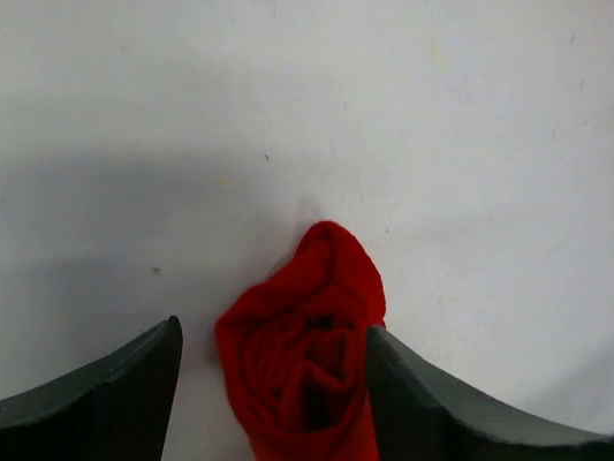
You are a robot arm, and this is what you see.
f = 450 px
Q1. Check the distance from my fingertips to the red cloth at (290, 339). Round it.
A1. 3 cm

